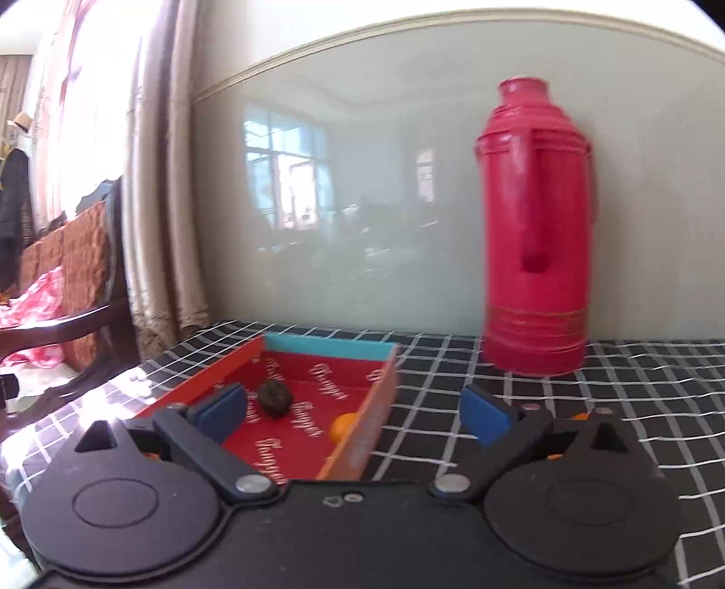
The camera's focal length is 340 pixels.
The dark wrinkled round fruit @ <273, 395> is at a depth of 32 cm.
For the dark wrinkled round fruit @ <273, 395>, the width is 4 cm.
